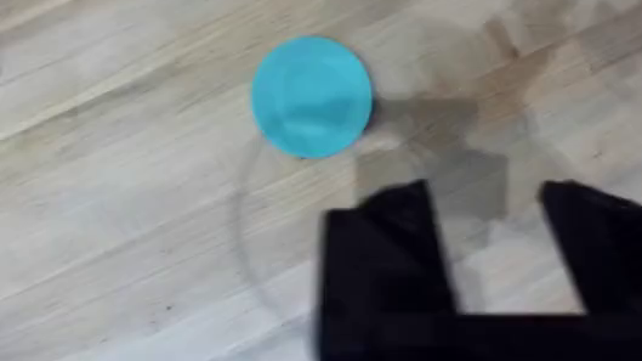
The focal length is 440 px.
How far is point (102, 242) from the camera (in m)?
0.423
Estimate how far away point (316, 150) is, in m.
0.422
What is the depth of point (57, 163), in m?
0.420
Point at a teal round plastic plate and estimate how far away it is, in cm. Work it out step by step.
Location: (311, 89)
Edges: (251, 97), (371, 97)
Size in the image = 371 - 251 = 120 px
True size ≈ 11.4 cm
Distance from the camera = focal length × true size / size in the image = 440 × 11.4 / 120 = 41.8 cm
